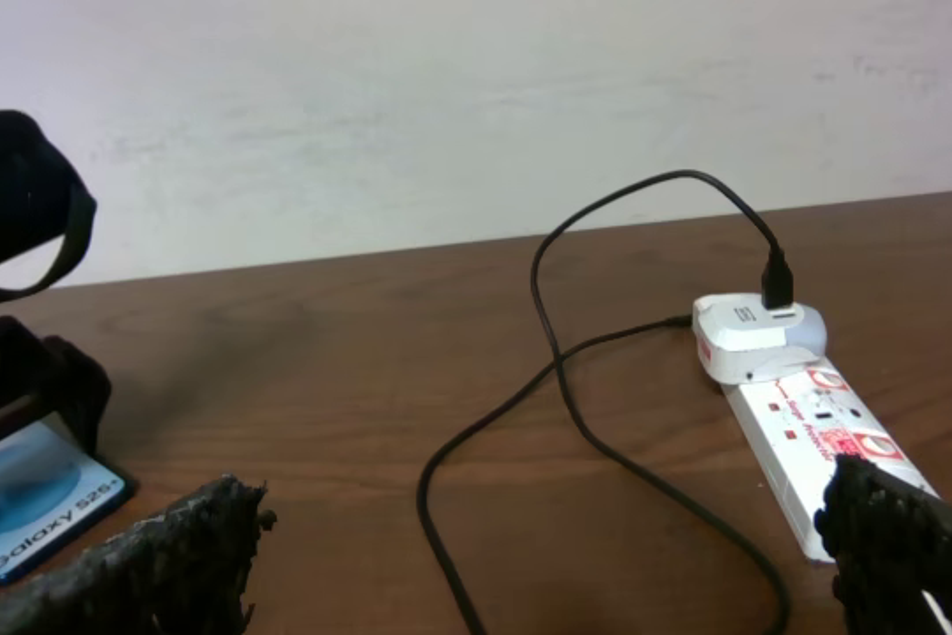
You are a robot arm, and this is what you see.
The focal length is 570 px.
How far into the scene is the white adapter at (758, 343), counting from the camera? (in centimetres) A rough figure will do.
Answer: 32
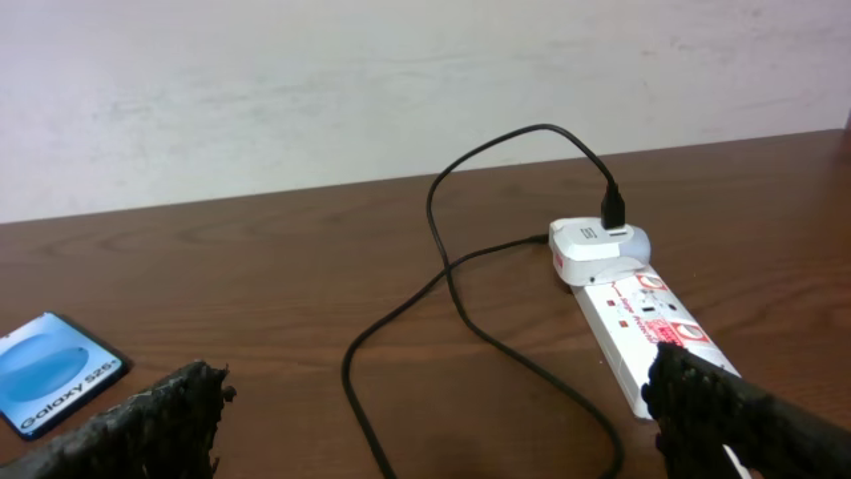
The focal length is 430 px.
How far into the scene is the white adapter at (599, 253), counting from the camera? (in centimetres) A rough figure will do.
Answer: 32
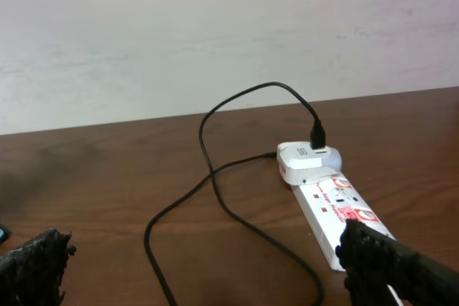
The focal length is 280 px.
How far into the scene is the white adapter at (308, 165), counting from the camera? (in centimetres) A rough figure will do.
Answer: 32
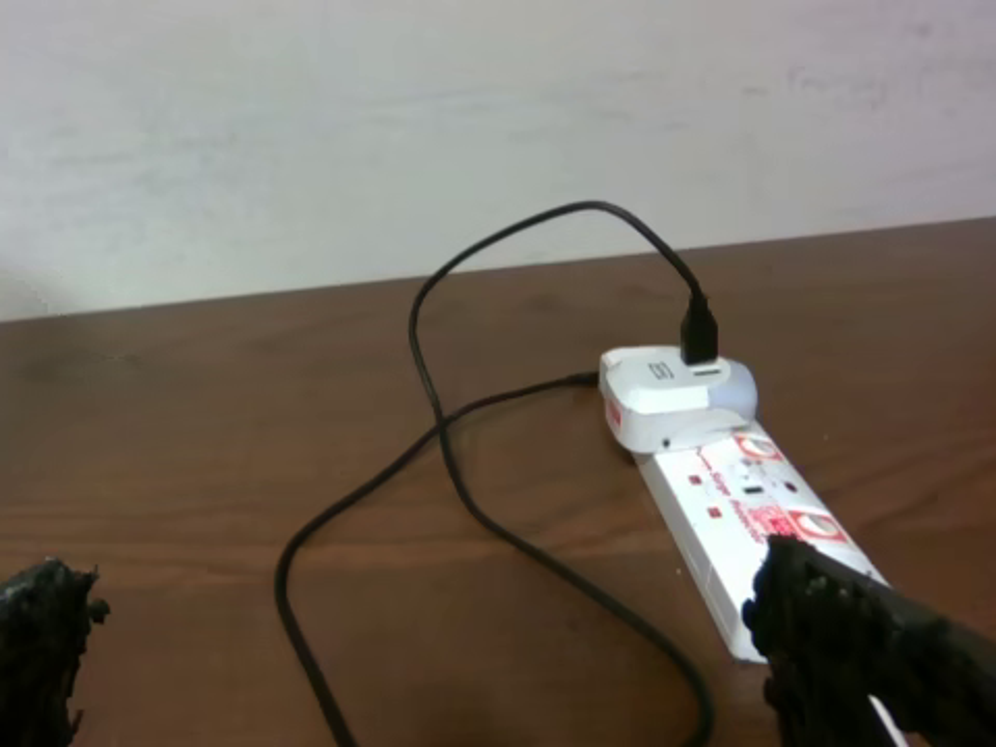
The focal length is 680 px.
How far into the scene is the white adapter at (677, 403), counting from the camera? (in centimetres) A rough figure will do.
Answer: 32
